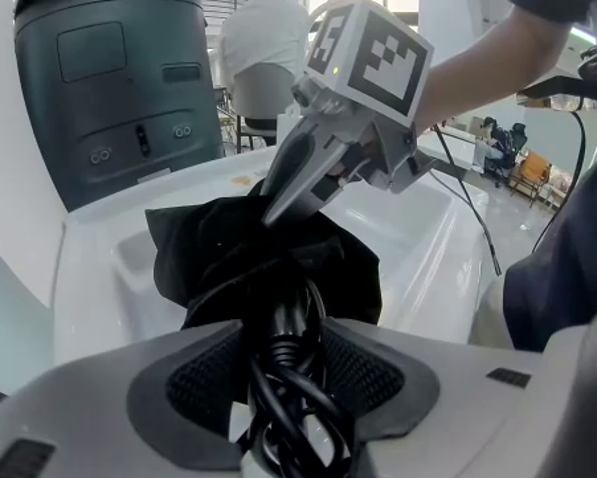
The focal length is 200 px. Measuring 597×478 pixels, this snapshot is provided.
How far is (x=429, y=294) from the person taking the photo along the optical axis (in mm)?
201

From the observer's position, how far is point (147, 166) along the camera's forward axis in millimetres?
436

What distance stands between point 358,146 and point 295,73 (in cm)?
91.9

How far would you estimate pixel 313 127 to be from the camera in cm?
15.9

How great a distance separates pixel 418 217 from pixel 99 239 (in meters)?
0.62

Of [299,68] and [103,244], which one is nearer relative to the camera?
[103,244]

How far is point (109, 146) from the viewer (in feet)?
1.10

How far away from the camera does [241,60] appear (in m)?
0.69

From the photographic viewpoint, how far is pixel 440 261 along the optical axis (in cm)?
23.9

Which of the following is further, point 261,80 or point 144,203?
point 261,80

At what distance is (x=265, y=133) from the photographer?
99.3 cm

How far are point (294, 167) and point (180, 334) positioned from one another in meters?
0.16

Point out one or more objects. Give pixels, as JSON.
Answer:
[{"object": "coiled black power cord", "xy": [287, 411]}]

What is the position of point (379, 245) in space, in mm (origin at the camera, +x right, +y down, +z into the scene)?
(191, 17, 462)

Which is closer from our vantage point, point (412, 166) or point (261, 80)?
point (412, 166)

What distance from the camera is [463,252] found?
0.24 metres

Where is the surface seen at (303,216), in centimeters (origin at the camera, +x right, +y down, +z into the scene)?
(0.5, -1.9, 17.3)

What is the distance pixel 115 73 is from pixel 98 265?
452mm
